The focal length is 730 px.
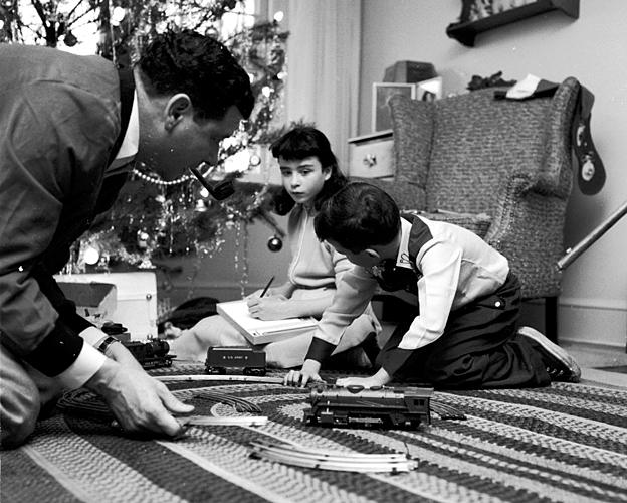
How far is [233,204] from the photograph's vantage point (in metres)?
2.50

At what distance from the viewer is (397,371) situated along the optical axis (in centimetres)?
125

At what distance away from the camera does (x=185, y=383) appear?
1.39 metres

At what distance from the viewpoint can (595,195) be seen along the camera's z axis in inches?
97.3

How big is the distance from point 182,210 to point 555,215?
1189mm

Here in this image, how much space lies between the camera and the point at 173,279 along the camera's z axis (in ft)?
10.1

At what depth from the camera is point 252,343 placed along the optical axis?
1722 millimetres

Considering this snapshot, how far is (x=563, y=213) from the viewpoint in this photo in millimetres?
2303

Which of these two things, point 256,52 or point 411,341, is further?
point 256,52

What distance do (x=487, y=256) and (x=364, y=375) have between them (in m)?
0.37

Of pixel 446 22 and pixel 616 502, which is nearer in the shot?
pixel 616 502

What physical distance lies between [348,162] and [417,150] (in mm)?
916

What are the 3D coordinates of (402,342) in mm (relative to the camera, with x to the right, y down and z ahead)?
(154, 158, 1263)

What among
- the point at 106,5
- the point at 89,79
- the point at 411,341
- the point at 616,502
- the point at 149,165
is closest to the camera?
the point at 616,502

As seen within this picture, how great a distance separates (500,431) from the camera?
1.01m

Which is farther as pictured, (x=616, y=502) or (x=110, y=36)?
(x=110, y=36)

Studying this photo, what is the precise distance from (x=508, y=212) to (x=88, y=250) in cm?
124

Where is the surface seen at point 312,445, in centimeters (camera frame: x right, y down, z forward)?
(0, 24, 91)

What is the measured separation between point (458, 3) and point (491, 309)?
194 cm

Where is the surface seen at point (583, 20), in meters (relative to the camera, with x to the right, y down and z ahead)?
(0.94, -0.80, 2.54)

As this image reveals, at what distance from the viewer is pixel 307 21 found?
11.2ft

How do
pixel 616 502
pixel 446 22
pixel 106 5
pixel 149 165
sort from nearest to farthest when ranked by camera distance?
pixel 616 502
pixel 149 165
pixel 106 5
pixel 446 22

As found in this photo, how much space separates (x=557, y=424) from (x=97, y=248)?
1.56 meters
